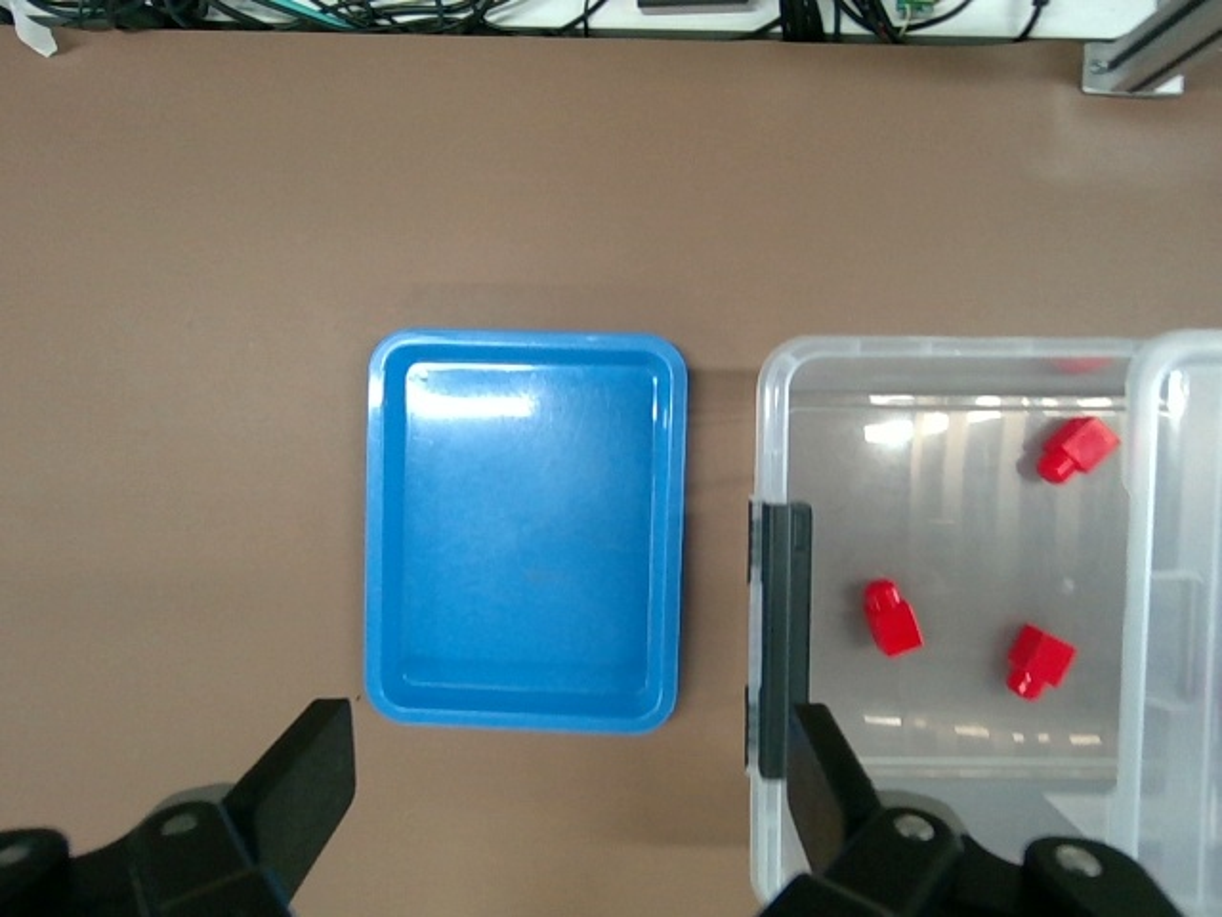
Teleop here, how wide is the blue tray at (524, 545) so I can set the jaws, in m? about 0.265m
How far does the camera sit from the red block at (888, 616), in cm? about 60.5cm
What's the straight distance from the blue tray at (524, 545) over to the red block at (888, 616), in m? about 0.311m
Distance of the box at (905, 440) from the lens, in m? about 0.629m
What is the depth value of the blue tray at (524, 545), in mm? about 646mm
